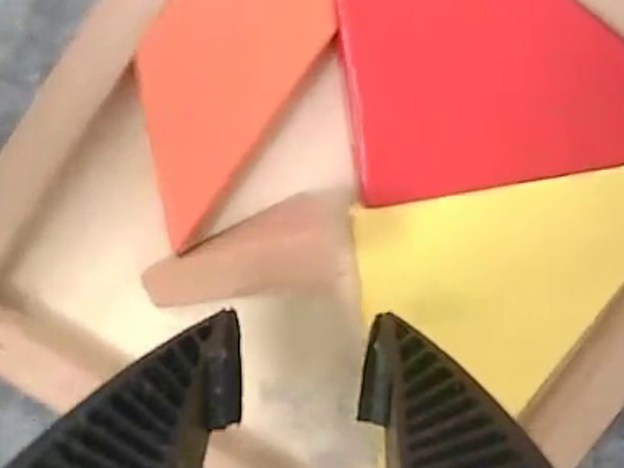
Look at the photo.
the surface at [540, 198] camera depth: 136 millimeters
Euclidean the yellow triangle at [527, 271]–the surface at [423, 352]: 34 millimeters
depth of the yellow triangle at [527, 271]: 139 millimeters
the surface at [192, 434] distance from lens: 105 millimeters
the red triangle at [493, 42] depth: 131 millimeters
camera range to the square wooden tray at [49, 182]: 134 millimeters
the orange parallelogram at [243, 76] depth from viewpoint: 127 millimeters
the surface at [143, 133] z-depth: 135 millimeters
